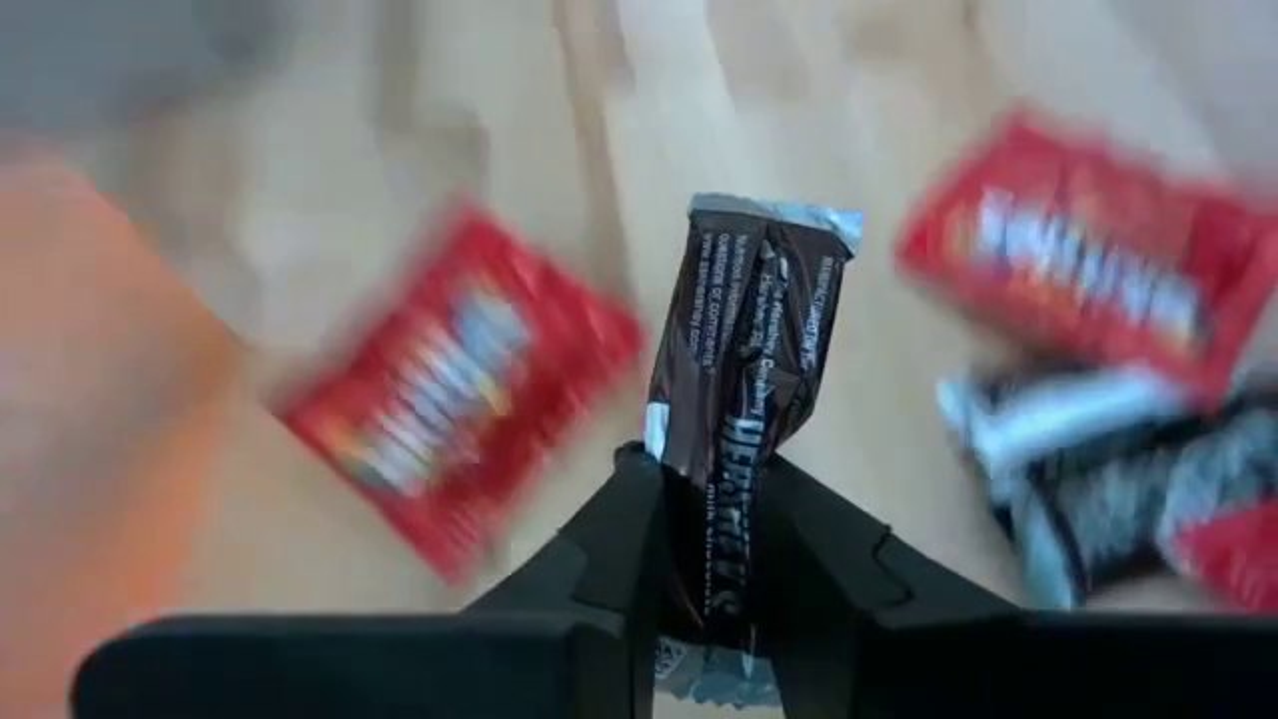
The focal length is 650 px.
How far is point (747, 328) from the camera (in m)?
0.107
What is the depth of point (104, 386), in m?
0.147
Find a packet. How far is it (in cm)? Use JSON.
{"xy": [436, 418], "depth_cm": 17.1}
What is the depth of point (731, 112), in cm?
22.1
